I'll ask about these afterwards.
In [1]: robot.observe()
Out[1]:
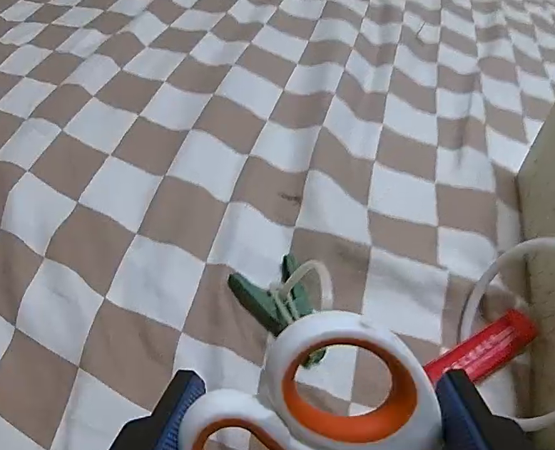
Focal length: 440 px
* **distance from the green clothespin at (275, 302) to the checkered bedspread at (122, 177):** 113 mm.
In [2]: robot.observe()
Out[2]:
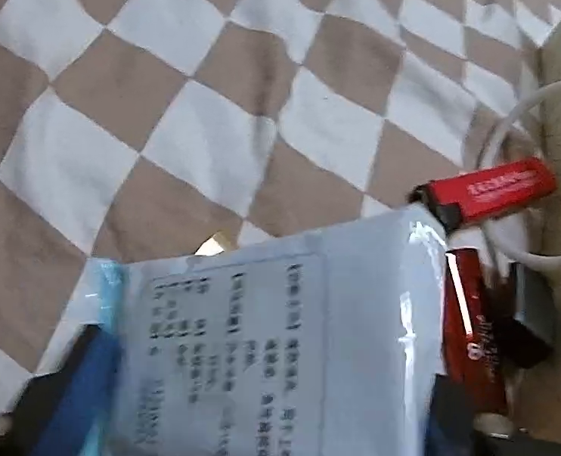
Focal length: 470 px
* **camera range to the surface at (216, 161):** 146 mm.
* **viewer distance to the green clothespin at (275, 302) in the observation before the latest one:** 187 mm.
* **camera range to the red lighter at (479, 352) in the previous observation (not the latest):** 176 mm.
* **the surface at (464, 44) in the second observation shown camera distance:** 221 mm.
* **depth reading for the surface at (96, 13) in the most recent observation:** 152 mm.
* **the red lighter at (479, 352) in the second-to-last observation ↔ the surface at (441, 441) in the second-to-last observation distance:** 96 mm.
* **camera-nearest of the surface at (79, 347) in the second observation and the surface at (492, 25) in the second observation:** The surface at (79, 347) in the second observation.
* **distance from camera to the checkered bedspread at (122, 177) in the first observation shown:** 231 mm.
